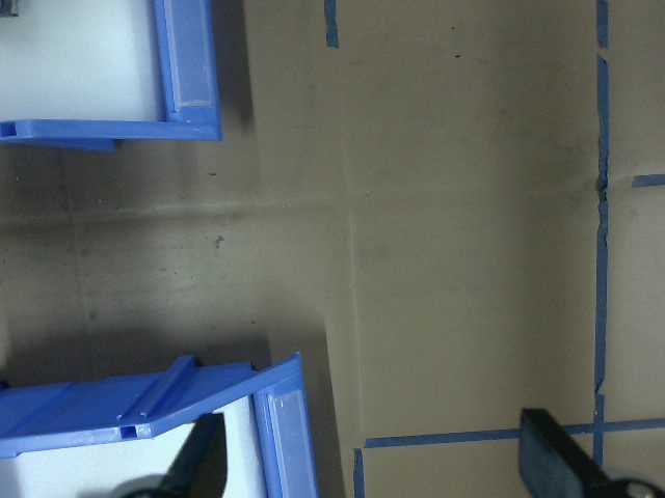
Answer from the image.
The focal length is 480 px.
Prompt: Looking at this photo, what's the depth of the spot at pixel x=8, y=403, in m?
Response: ~0.418m

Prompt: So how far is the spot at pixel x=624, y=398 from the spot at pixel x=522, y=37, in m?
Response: ~0.356m

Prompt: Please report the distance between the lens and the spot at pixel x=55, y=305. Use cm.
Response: ~44.9cm

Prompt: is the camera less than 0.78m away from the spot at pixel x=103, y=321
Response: yes

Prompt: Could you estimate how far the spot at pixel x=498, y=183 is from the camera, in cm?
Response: ~43.7cm

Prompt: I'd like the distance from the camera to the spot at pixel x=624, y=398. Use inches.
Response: ~18.4in

